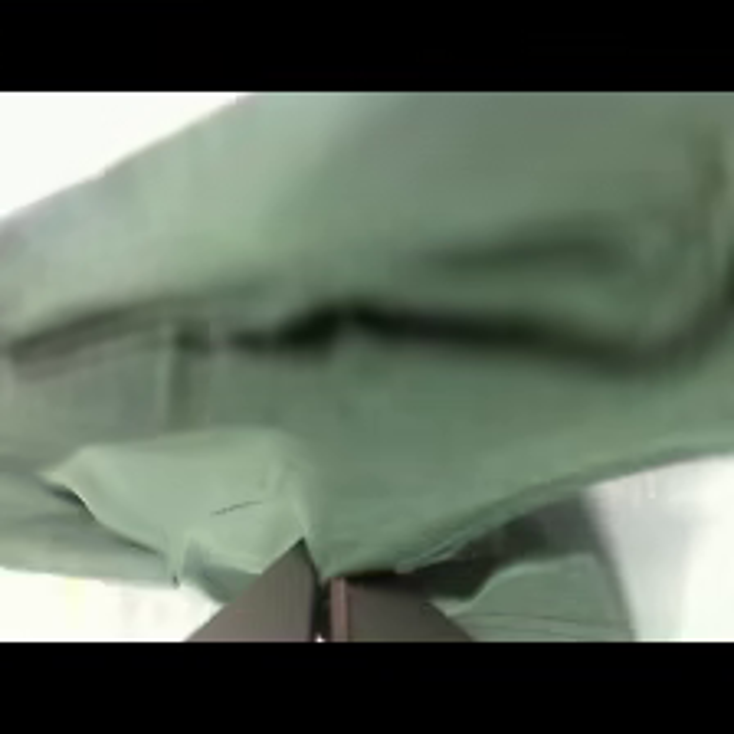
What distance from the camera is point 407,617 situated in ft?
0.459

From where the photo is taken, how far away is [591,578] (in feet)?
0.967

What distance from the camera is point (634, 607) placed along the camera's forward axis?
0.285 meters

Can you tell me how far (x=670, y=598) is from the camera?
10.86 inches

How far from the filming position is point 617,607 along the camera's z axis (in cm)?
29.0

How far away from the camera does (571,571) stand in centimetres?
29.7

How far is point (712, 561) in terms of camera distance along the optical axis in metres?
0.264

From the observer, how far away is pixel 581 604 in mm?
298

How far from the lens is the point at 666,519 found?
0.904ft
